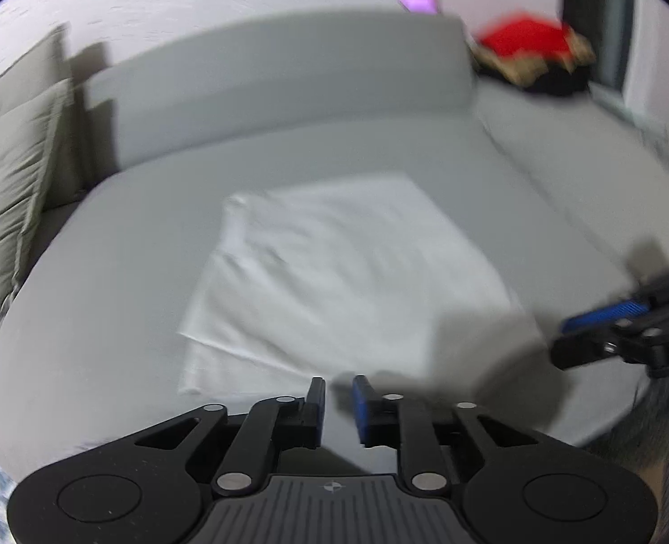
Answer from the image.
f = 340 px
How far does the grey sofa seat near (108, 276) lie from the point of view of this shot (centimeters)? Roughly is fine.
32 centimeters

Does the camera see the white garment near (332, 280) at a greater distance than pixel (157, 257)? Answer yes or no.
no

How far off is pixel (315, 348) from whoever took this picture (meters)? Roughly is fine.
0.21 meters

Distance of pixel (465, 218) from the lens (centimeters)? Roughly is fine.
33 centimeters

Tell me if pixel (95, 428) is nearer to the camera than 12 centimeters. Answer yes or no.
no

